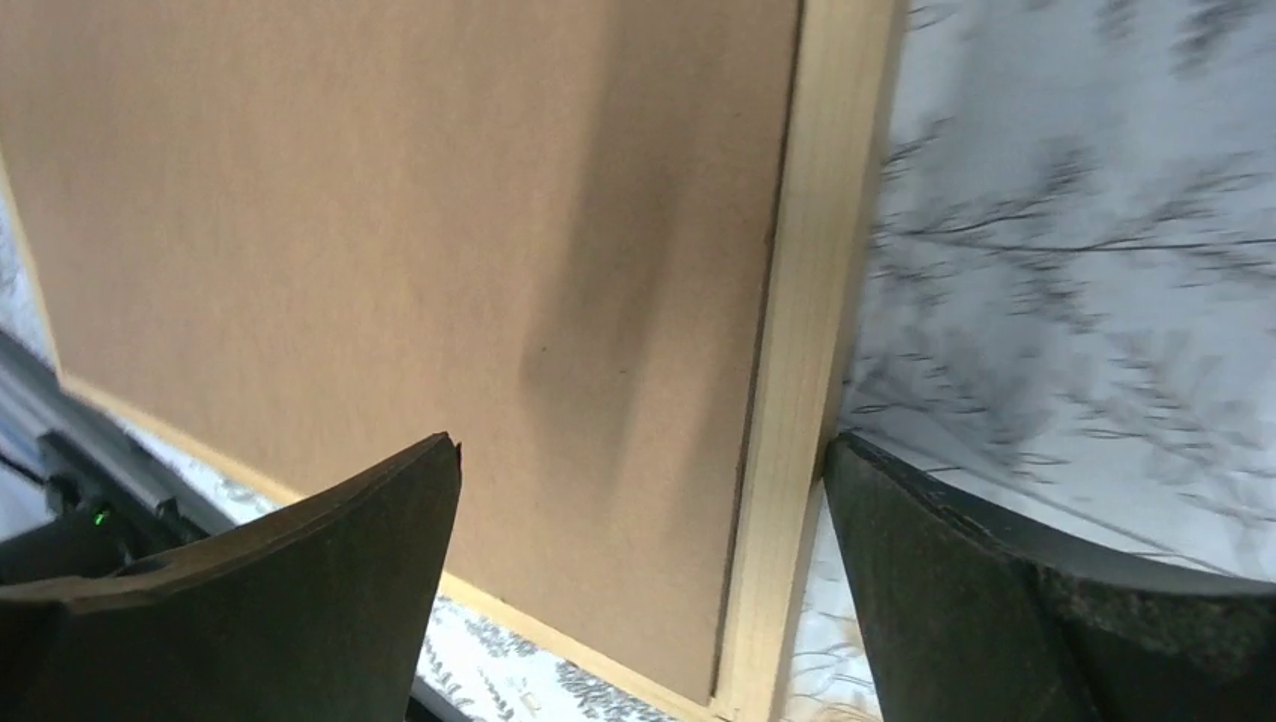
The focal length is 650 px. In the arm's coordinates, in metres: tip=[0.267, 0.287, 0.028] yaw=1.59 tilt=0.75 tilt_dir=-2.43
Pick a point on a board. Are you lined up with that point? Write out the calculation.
Board: pixel (376, 197)
Going straight down, the gripper lands at: (678, 421)
Error right in the image ≈ -0.101 m
Error up in the image ≈ 0.053 m
Image right, in the arm's axes = (cos(yaw), sin(yaw)) = (cos(1.59), sin(1.59)) = (-0.019, 1.000)
Image up, in the arm's axes = (-sin(yaw), cos(yaw)) = (-1.000, -0.019)
Move = error right × image right + error up × image up = -0.101 × (-0.019, 1.000) + 0.053 × (-1.000, -0.019) = (-0.051, -0.102) m
New position = tip + move = (0.267, 0.287) + (-0.051, -0.102) = (0.216, 0.185) m
Length of the move = √((-0.051)² + (-0.102)²) = 0.114 m
Lined up (within 0.02 m)? 0.114 ≥ 0.02, so no
